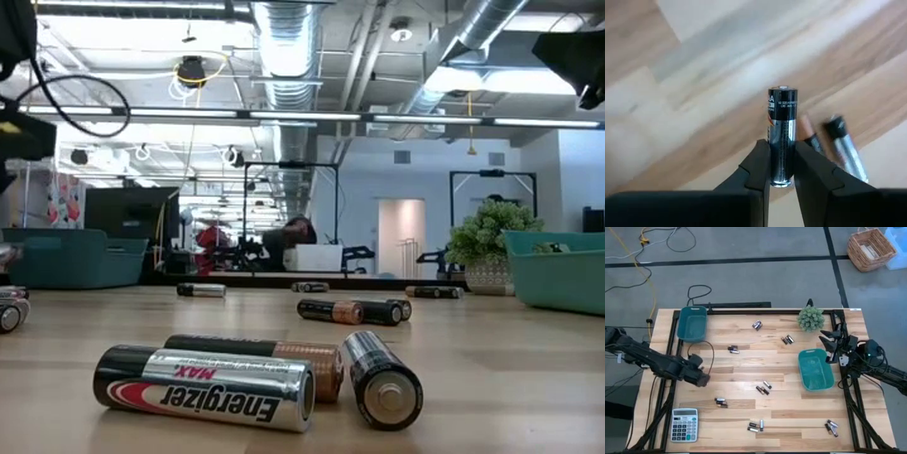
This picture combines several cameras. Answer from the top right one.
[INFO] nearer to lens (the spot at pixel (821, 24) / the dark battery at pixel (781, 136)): dark battery at pixel (781, 136)
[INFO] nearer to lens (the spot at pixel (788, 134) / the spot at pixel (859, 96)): spot at pixel (788, 134)
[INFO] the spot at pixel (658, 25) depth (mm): 144
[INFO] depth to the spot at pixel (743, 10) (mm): 141
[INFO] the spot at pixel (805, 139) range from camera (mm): 141
